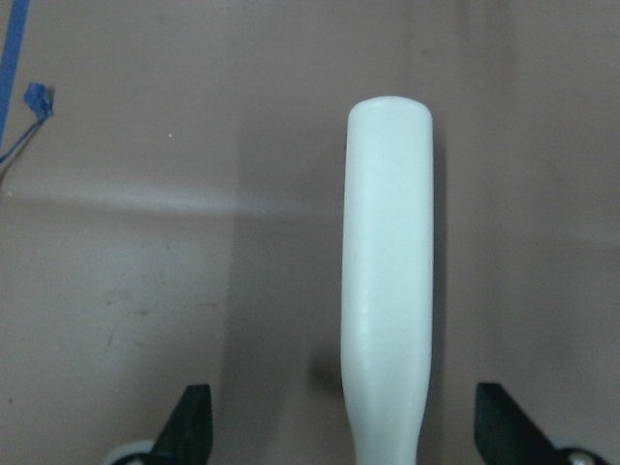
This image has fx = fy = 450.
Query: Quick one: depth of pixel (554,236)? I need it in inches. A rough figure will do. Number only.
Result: 10
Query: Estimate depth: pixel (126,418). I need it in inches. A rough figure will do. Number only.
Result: 9
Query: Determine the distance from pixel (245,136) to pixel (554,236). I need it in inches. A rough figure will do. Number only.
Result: 7
